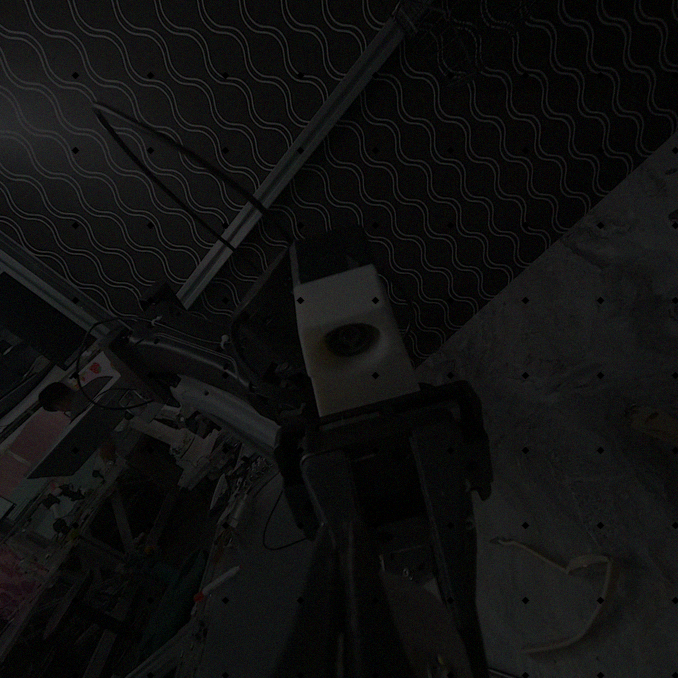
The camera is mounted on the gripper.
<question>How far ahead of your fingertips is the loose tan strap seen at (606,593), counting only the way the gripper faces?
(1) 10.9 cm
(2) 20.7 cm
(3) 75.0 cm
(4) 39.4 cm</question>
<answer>(1) 10.9 cm</answer>
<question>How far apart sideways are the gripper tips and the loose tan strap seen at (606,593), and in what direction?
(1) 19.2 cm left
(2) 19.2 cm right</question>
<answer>(2) 19.2 cm right</answer>
